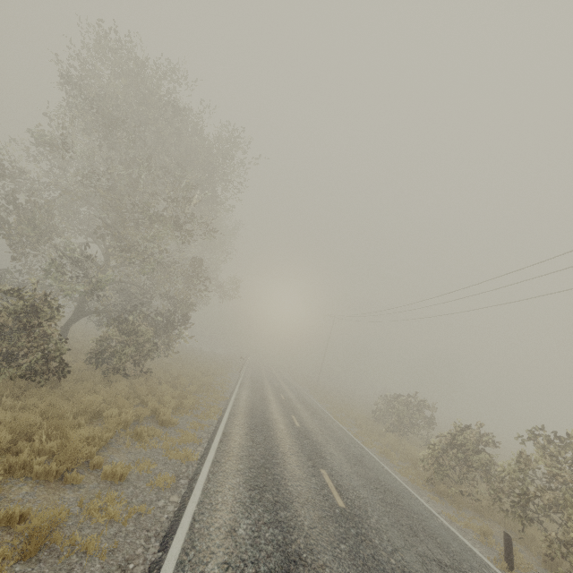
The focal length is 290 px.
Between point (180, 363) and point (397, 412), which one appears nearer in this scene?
point (397, 412)

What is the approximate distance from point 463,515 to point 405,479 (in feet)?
8.07

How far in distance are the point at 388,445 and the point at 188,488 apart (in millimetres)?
15040

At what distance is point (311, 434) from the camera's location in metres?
13.6

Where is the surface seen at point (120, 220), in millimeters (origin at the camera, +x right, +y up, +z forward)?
(-8994, 3564, 15516)

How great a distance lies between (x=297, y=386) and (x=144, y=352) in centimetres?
2444

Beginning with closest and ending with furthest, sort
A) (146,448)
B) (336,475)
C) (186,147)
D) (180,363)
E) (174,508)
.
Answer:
(174,508)
(146,448)
(336,475)
(186,147)
(180,363)

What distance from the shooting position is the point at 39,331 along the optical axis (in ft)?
32.9

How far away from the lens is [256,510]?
20.1 ft

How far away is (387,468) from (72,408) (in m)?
12.1

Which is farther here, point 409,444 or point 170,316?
point 409,444

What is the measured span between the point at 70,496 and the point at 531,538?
1259cm

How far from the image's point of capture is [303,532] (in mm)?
5805

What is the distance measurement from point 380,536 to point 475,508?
695 cm

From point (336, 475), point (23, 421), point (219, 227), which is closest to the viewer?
point (23, 421)

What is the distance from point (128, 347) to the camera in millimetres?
13797

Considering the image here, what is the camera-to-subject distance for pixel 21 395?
8781mm

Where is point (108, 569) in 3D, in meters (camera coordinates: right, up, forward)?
(-2.52, -4.02, 4.06)

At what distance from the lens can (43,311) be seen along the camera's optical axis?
35.7ft

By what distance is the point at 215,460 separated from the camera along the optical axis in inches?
320

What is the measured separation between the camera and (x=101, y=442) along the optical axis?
7.29m

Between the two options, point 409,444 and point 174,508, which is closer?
point 174,508

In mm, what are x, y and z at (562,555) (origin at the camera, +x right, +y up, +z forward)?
(7087, -6904, 7352)
